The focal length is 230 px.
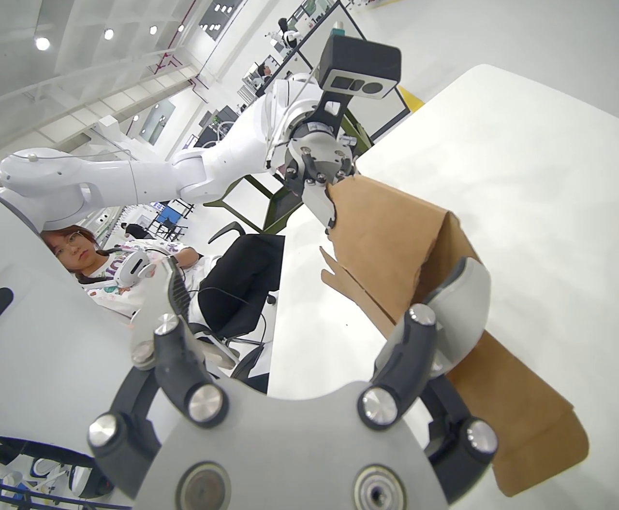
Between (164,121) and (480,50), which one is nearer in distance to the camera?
(480,50)

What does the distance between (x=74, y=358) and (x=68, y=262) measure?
0.68 metres

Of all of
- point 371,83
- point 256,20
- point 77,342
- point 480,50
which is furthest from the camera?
point 256,20

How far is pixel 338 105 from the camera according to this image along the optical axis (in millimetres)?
275

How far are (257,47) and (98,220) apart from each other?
4.75 m

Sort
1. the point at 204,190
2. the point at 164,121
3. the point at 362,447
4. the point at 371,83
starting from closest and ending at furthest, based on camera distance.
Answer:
the point at 362,447, the point at 371,83, the point at 204,190, the point at 164,121

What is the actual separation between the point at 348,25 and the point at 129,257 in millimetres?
1578

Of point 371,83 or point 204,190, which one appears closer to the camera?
point 371,83

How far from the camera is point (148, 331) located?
0.249 ft

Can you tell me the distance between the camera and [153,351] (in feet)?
0.23

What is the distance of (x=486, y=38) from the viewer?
1221 mm

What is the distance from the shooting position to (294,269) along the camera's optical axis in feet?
1.80

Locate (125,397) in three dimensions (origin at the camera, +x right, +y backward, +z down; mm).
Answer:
(-49, -58, 43)

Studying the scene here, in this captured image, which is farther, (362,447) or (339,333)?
(339,333)

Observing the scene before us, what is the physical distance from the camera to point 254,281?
824 mm

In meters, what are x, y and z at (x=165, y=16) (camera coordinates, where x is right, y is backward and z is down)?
(-3.019, -4.498, -4.828)

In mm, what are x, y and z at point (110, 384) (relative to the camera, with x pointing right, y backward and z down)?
(-321, -346, 235)

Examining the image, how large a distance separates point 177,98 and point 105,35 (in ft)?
5.24

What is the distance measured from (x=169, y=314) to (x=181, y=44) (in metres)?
7.37

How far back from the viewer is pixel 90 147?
4185mm

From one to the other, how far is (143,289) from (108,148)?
5252 mm

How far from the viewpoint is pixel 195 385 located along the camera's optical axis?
0.199 ft

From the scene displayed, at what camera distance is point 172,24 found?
15.928 ft
